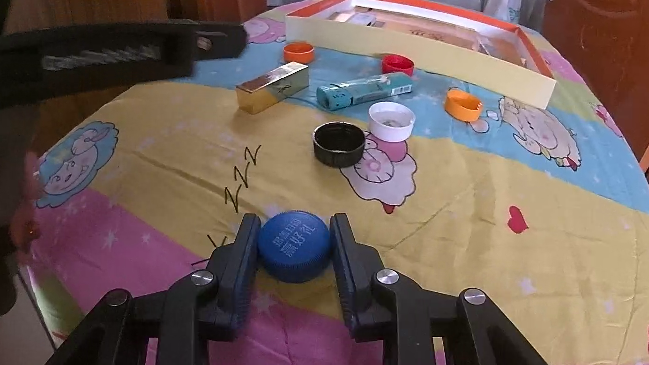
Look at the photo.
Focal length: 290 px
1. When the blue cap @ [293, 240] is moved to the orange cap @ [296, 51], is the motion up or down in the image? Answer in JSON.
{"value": "up"}
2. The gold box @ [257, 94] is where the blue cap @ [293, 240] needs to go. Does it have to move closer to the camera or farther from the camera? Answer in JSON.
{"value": "farther"}
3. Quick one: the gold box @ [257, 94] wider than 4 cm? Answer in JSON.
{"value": false}
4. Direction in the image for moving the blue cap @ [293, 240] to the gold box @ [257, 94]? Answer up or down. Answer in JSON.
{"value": "up"}
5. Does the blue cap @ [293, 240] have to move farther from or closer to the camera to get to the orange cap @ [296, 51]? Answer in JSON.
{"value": "farther"}
